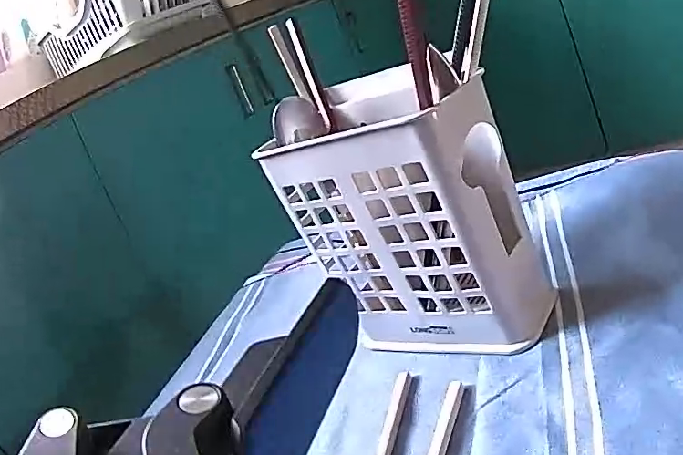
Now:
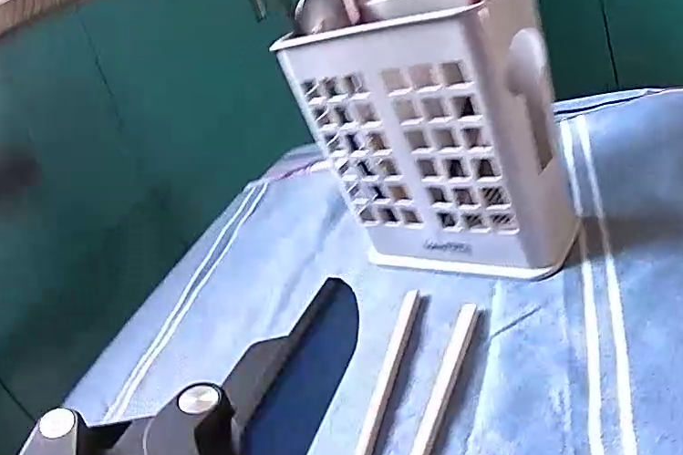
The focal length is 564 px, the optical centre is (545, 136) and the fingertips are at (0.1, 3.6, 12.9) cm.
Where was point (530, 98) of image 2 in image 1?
[489, 188]
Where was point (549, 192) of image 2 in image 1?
[519, 272]
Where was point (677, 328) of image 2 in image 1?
[649, 387]
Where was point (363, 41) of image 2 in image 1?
[331, 148]
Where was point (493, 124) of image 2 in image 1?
[456, 217]
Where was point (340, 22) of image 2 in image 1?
[311, 130]
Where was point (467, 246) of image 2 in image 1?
[449, 328]
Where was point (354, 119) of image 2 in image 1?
[333, 220]
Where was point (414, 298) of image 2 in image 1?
[406, 378]
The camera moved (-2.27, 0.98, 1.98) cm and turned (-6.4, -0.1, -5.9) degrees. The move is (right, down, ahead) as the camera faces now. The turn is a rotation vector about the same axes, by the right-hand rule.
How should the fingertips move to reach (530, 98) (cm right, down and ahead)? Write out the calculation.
Match in image 1: (489, 188)
Lens distortion: small
Corrected for the turn = (489, 188) rotated by (6.4, 0.1, 5.9) degrees = (488, 119)
Shift in x = 488 - 530 = -42 px
Pixels from centre = 488 - 545 = -57 px
Depth = (focal length · move right - pixels from centre · move ahead) / shift = (564 · (-2.27) - (-57) · 1.98) / (-42) = (-1280.28 - (-112.86)) / (-42) = -1167.42 / (-42) = 27.8 cm
Right of the camera = (x - centre x) · depth / focal length = (530 - 545) · 27.8 / 564 = -0.7 cm
Down from the camera = (y - centre y) · depth / focal length = (98 - 136) · 27.8 / 564 = -1.9 cm
From the fingertips = (right, down, depth) - fingertips = (-0.7, -1.9, 27.8) - (0.1, 3.6, 12.9) = (-0.8, -5.5, 14.9) cm
If I closed now, would that point be between the fingertips? no
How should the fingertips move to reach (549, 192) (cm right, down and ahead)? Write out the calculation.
Match in image 1: (519, 272)
Lens distortion: small
Corrected for the turn = (519, 272) rotated by (6.4, 0.1, 5.9) degrees = (510, 204)
Shift in x = 510 - 549 = -39 px
Pixels from centre = 510 - 545 = -35 px
Depth = (focal length · move right - pixels from centre · move ahead) / shift = (564 · (-2.27) - (-35) · 1.98) / (-39) = (-1280.28 - (-69.3)) / (-39) = -1210.98 / (-39) = 31.1 cm
Right of the camera = (x - centre x) · depth / focal length = (549 - 545) · 31.1 / 564 = 0.2 cm
Down from the camera = (y - centre y) · depth / focal length = (192 - 136) · 31.1 / 564 = 3.1 cm
From the fingertips = (right, down, depth) - fingertips = (0.2, 3.1, 31.1) - (0.1, 3.6, 12.9) = (0.1, -0.5, 18.2) cm
If I closed now, would that point be between the fingertips? no
